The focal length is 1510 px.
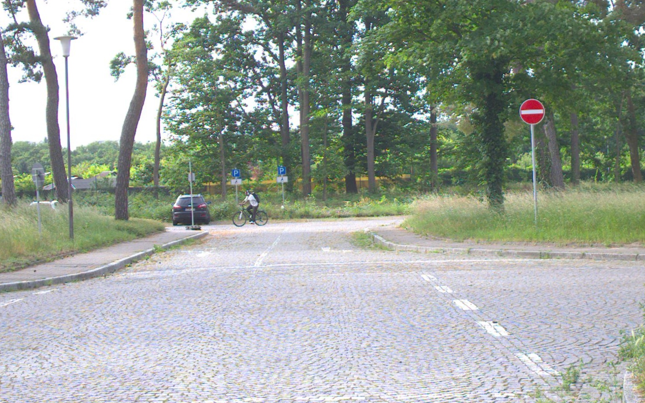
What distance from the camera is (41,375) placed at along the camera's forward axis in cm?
1262

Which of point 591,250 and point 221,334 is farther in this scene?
point 591,250

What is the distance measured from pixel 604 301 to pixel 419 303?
2.27m

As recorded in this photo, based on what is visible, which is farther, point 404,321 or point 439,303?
point 439,303

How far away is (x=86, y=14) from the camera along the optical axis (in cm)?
6056

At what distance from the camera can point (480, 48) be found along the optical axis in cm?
3668

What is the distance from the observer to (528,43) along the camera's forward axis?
3669 cm

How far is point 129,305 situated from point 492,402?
1004 cm

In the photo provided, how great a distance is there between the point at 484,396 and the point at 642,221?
2243 centimetres

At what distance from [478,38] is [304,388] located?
27.5m

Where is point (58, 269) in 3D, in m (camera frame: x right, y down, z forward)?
(-5.31, 1.36, 30.38)

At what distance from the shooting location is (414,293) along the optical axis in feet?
68.2

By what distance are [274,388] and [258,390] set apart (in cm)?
20

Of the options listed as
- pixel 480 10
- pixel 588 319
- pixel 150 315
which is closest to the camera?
pixel 588 319

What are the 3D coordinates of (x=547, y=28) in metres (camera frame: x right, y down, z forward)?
(5.48, -4.19, 36.78)

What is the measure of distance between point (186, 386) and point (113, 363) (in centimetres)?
182

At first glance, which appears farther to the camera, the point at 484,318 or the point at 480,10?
the point at 480,10

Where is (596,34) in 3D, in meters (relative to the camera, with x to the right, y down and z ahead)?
(6.75, -4.09, 37.09)

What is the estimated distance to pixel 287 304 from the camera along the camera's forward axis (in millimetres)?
19143

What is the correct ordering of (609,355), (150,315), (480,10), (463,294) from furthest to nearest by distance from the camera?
1. (480,10)
2. (463,294)
3. (150,315)
4. (609,355)

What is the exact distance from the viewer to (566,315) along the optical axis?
16821 millimetres

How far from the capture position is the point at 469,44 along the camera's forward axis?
38.1 m

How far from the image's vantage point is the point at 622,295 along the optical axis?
62.5ft
